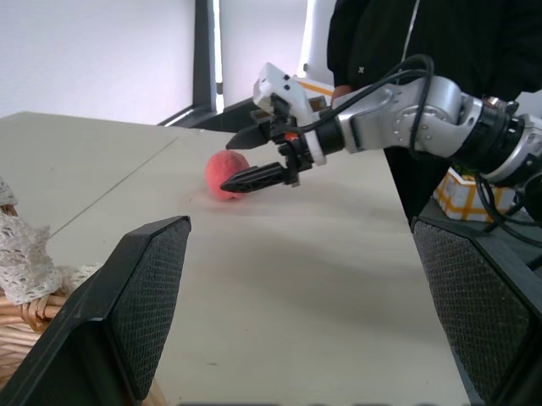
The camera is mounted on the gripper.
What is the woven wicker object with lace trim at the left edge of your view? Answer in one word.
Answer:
Basket
How far does the camera sit from the spot at pixel (x=57, y=213)? No need to be exact. Tell me briefly.
Answer:
Somewhere near 15 inches.
Estimate the distance between the camera and the spot at pixel (x=168, y=298). No need to be exact. Tell me briefly.
Answer:
Roughly 3 inches.
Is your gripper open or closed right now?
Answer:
My gripper is open.
Checking: how far is the peach at pixel (x=221, y=173) from my camera right now? No need to be exact. Tell me briefly.
Answer:
16 inches from the camera.
How far away from the viewer does the spot at pixel (x=172, y=266) sit? No need to be exact. Tell me briefly.
Answer:
Depth: 3 inches.
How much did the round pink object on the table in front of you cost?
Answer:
I can't tell its price from the photo.
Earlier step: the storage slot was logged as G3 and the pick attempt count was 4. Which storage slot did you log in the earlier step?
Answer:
Slot G3
